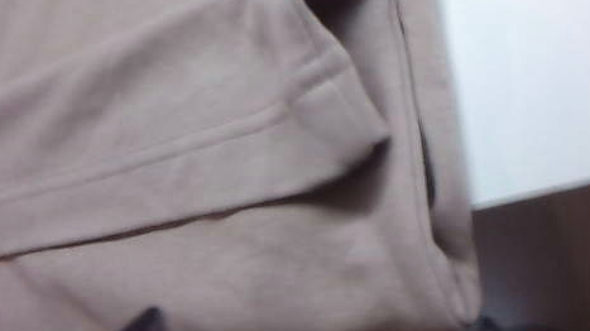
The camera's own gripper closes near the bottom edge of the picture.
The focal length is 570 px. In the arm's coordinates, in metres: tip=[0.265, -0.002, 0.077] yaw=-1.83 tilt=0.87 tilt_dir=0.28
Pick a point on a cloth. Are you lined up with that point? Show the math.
Cloth: pixel (231, 158)
Where the gripper would land if it went straight down: (414, 298)
Error right in the image ≈ -0.066 m
Error up in the image ≈ 0.031 m
Image right, in the arm's axes = (cos(yaw), sin(yaw)) = (cos(-1.83), sin(-1.83)) = (-0.256, -0.967)
Image up, in the arm's axes = (-sin(yaw), cos(yaw)) = (0.967, -0.256)
Move = error right × image right + error up × image up = -0.066 × (-0.256, -0.967) + 0.031 × (0.967, -0.256) = (0.047, 0.056) m
Goal = tip + move = (0.265, -0.002) + (0.047, 0.056) = (0.312, 0.054) m
Length of the move = √(0.047² + 0.056²) = 0.073 m
Lined up (within 0.02 m)? 0.073 ≥ 0.02, so no
